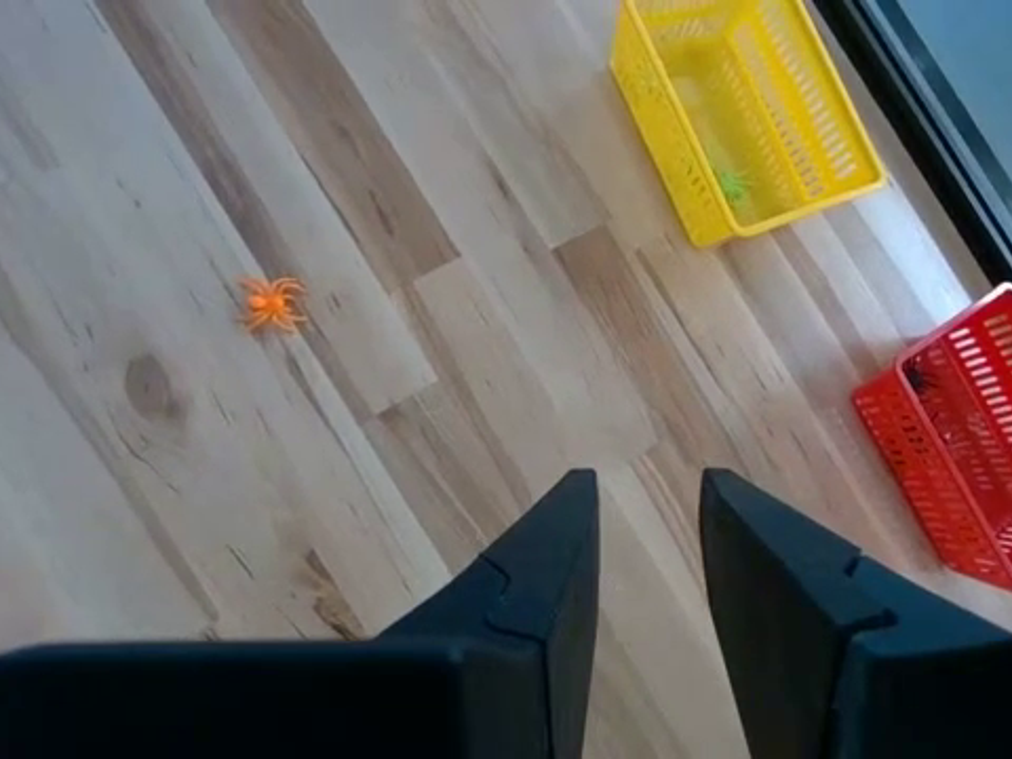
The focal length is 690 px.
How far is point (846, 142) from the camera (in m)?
0.395
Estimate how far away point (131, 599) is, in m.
0.276
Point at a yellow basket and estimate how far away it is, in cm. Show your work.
Position in the image: (749, 114)
Edges: (643, 144), (828, 58)
Span in pixels = √((828 - 643)² + (144 - 58)²) = 204 px
Actual span ≈ 11.8 cm
Distance from the camera = focal length · actual span / span in pixels = 690 · 11.8 / 204 = 39.9 cm
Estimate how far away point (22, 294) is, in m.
0.286
